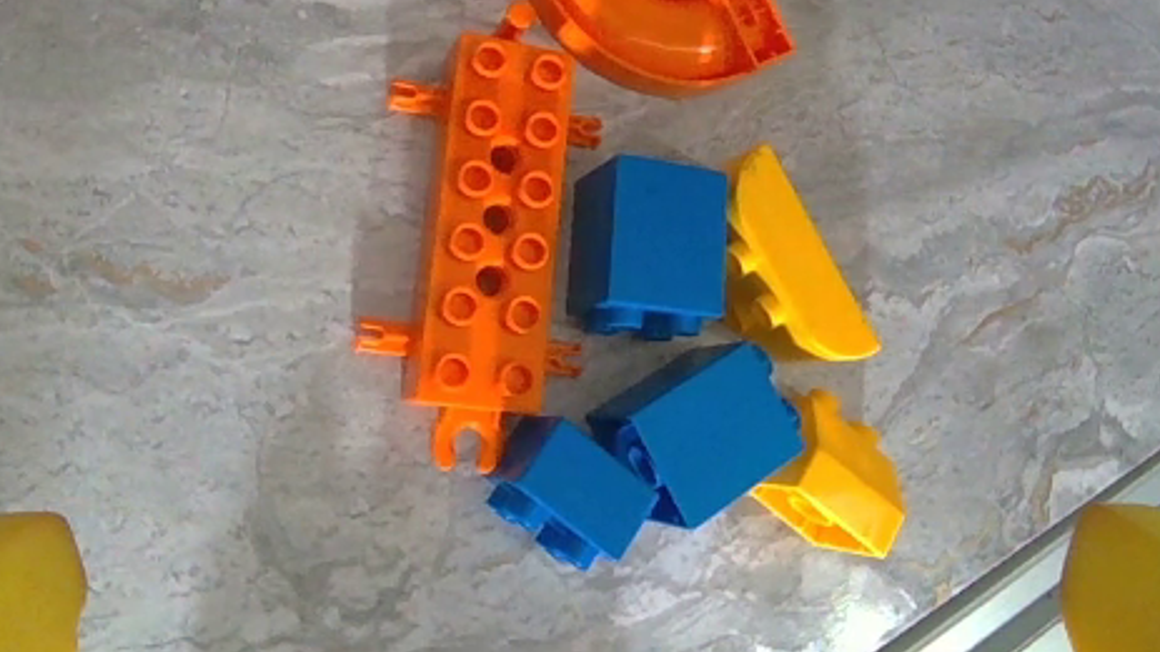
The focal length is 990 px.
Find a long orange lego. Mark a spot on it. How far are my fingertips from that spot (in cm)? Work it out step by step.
Where the fingertips would meet: pixel (566, 567), depth ~ 9.3 cm
Long orange lego: pixel (482, 357), depth ~ 24.0 cm
Forward = object depth - fingertip depth = 24.0 - 9.3 = 14.7 cm
Right of the fingertips ~ -1.8 cm
Down from the fingertips ~ 0.4 cm
Total distance = sqrt(forward**2 + right**2 + down**2) = sqrt(14.7**2 + (-1.8)**2 + 0.4**2) = 14.8 cm
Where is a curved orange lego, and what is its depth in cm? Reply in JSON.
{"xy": [672, 38], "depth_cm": 28.5}
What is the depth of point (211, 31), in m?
0.254
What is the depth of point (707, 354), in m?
0.258
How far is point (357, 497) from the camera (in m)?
0.242
